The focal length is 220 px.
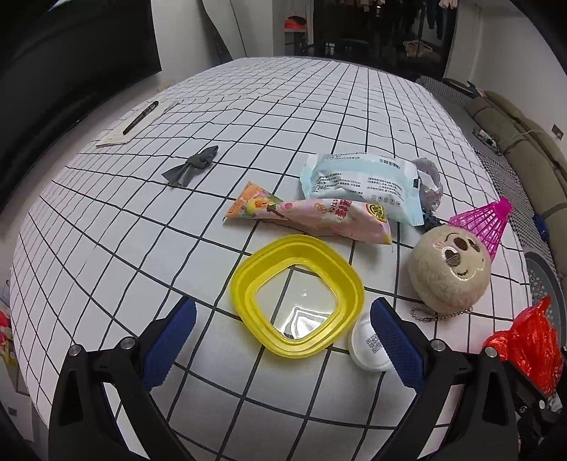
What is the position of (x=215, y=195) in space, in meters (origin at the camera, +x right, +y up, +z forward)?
(-0.065, 0.039, 0.197)

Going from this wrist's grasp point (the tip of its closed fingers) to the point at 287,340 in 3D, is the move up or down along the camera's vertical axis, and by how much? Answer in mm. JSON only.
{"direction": "down", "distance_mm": 25}

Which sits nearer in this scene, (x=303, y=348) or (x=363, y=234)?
(x=303, y=348)

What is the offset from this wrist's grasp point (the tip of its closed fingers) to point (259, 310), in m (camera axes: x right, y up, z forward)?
(-0.015, -0.012, 0.001)

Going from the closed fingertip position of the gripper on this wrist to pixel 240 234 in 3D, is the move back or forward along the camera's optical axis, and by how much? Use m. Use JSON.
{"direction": "forward", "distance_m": 0.040}

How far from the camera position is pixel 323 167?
0.598 feet

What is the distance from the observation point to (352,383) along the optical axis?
0.11 meters

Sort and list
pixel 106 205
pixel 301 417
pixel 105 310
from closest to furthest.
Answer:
pixel 301 417 → pixel 105 310 → pixel 106 205

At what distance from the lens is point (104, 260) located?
15.4 centimetres

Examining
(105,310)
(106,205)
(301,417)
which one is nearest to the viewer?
(301,417)

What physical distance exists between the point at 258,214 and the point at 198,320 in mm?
87

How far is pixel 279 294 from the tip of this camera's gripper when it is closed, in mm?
12

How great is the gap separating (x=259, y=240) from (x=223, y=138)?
176 millimetres

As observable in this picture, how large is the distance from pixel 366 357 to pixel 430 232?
0.10m

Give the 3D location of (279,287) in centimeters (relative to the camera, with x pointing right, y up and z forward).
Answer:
(-0.3, -3.3, 14.5)

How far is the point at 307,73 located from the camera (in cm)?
48.7

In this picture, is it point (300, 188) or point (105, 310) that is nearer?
point (105, 310)

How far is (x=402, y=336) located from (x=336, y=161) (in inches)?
5.87

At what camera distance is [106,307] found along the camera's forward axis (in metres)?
0.13

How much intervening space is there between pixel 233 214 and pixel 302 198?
6.4 cm

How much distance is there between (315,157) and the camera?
8.54 inches

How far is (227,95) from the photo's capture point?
1.226 ft

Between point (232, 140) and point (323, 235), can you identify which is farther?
point (232, 140)

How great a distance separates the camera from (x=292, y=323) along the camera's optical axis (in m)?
0.13

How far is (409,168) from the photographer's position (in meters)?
0.17

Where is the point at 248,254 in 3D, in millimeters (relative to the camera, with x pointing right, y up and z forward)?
(-26, -12, 160)

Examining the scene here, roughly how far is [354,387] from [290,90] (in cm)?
48.5
